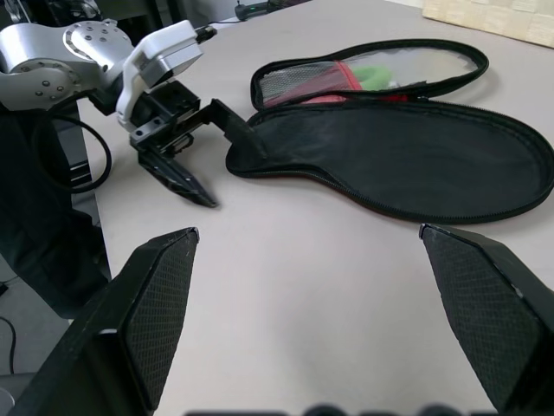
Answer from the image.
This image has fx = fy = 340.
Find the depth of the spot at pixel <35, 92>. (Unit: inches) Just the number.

11.1

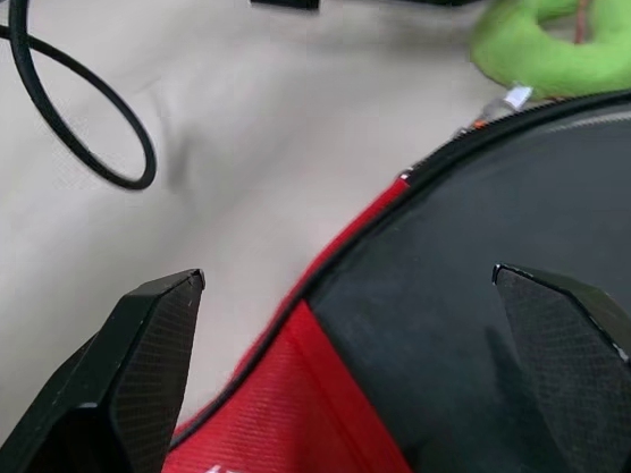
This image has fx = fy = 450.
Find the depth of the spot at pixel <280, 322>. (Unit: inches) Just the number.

6.0

